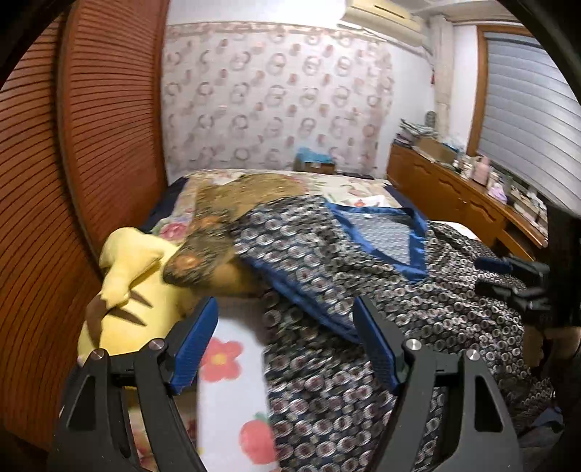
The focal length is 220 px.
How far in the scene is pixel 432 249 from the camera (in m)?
0.399

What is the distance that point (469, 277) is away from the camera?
0.328m

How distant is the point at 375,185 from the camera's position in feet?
4.966

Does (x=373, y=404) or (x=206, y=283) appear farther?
(x=206, y=283)

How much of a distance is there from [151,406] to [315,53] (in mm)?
2336

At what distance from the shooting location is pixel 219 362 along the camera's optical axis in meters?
0.201

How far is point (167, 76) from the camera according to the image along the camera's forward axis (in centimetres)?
140.6

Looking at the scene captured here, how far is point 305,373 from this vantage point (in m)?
0.192

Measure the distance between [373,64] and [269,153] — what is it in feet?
4.752

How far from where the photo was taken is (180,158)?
1928 mm

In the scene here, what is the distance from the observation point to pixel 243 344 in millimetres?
223

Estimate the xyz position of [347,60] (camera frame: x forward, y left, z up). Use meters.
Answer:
(1.535, -0.592, 1.754)

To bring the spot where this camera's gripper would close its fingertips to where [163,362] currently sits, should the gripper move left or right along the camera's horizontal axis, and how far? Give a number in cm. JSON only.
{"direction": "left", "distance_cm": 4.2}

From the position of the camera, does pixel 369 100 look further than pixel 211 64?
Yes

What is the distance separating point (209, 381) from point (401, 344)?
0.189 m

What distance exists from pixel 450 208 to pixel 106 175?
2108mm

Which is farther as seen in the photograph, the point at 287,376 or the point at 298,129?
the point at 298,129

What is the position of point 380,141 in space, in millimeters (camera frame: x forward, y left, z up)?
(2071, -1020, 1105)

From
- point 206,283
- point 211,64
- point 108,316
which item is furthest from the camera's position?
point 211,64

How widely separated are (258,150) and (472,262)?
79.23 inches

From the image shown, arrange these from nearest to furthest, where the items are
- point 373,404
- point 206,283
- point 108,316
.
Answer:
point 373,404 < point 206,283 < point 108,316

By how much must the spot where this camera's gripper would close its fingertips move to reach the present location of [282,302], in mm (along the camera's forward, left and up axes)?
(97, 3, -25)

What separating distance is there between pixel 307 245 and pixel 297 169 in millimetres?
1933

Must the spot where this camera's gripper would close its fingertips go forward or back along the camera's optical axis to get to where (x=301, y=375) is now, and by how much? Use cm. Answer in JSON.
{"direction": "forward", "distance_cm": 6.0}

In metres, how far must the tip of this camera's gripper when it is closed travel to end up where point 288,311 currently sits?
0.101

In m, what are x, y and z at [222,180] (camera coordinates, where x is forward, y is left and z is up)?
(1.249, 0.366, 0.378)

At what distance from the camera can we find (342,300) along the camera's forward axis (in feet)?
0.795
